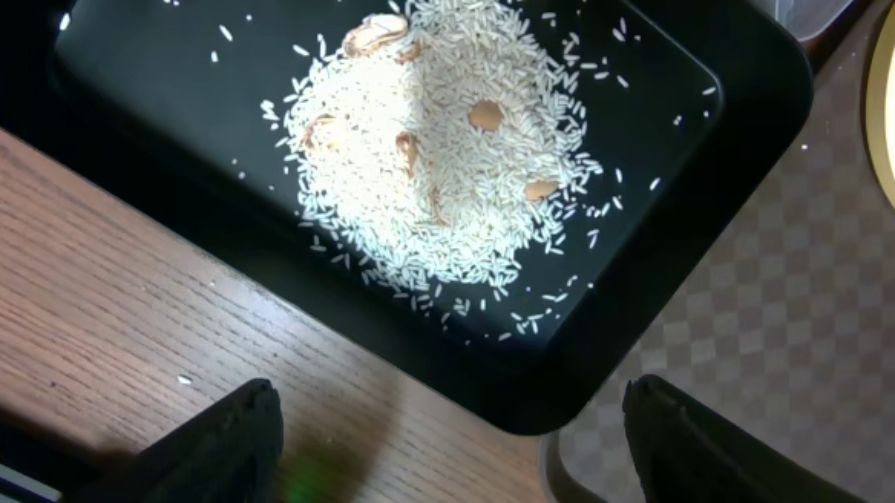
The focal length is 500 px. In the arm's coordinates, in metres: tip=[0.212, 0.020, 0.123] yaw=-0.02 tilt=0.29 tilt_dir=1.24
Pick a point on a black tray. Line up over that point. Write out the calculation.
Black tray: at (141, 78)
Going straight down, the gripper lands at: (421, 251)
Offset right in the image ≈ -0.115 m
Offset up in the image ≈ 0.074 m
Image right, in the arm's axes = (cos(yaw), sin(yaw)) = (cos(-0.02), sin(-0.02)) = (1.000, -0.020)
Image up, in the arm's axes = (-sin(yaw), cos(yaw)) = (0.020, 1.000)
Move = offset right × image right + offset up × image up = -0.115 × (1.000, -0.020) + 0.074 × (0.020, 1.000) = (-0.114, 0.076) m
Goal = tip + move = (0.212, 0.020) + (-0.114, 0.076) = (0.098, 0.096) m
Length of the move = √((-0.114)² + 0.076²) = 0.137 m
Already lined up (within 0.02 m)? 0.137 ≥ 0.02, so no
